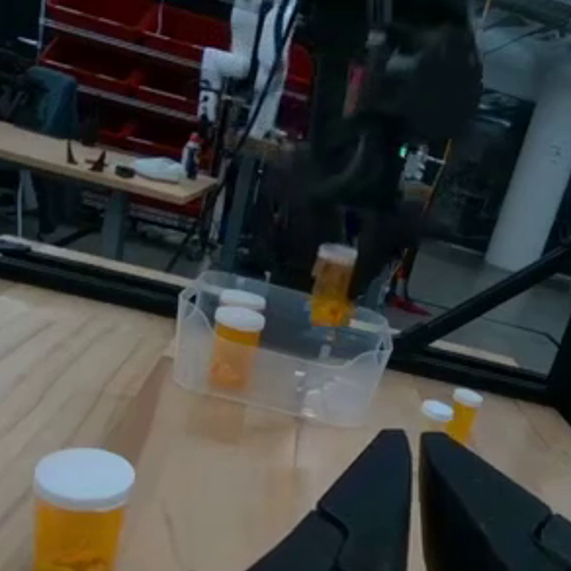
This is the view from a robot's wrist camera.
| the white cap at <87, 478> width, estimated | 0.04 meters |
